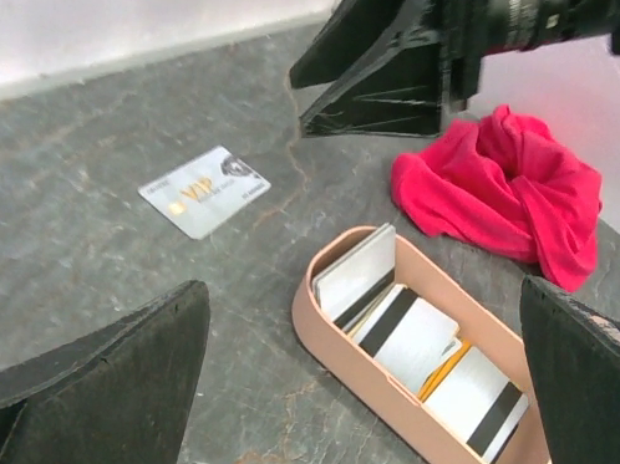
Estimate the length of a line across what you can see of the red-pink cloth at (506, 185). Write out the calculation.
Physical size ≈ 17.5 cm
Edge pixels: (421, 151), (597, 222)
Size in pixels = sqrt((597 - 421)^2 + (222 - 151)^2) = 190 px
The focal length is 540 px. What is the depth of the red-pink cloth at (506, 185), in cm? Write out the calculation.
Depth = focal length * physical size / size in pixels = 540 * 17.5 / 190 = 49.7 cm
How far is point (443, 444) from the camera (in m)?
0.309
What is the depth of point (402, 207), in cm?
46.4
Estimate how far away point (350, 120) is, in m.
0.302
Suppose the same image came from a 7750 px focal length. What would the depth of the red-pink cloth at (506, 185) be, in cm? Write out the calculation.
Depth = focal length * physical size / size in pixels = 7750 * 17.5 / 190 = 713.8 cm
